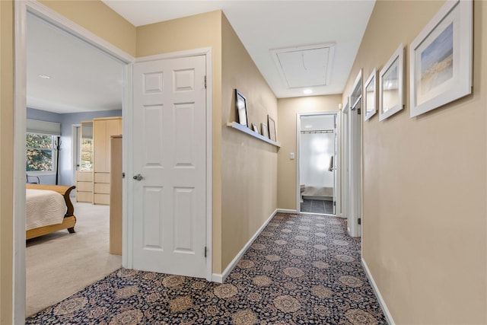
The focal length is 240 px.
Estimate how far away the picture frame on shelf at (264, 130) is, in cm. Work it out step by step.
Edges: (263, 122), (265, 137)
True span ≈ 23.1 cm
Span in the image = √((265 − 263)² + (137 − 122)²) = 15 px
Depth = focal length × true span ÷ span in the image = 240 × 23.1 ÷ 15 = 369.6 cm
